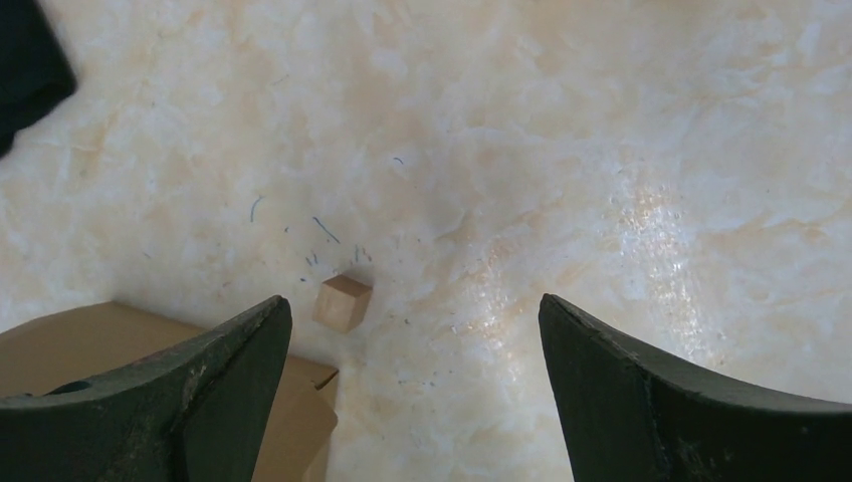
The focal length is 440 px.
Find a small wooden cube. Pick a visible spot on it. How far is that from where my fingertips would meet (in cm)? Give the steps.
Where the fingertips would meet: at (414, 303), depth ≈ 14.9 cm
Small wooden cube: at (345, 293), depth ≈ 25.5 cm
Ahead = object depth - fingertip depth = 25.5 - 14.9 = 10.6 cm
Right of the fingertips ≈ -4.4 cm
Down from the fingertips ≈ 0.9 cm
Straight-line distance = √(ahead² + right² + down²) = √(10.6² + (-4.4)² + 0.9²) = 11.5 cm
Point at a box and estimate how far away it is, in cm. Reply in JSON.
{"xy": [75, 343], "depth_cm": 26.4}
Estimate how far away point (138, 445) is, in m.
0.068
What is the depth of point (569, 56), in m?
0.230
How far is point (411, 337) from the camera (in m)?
0.276
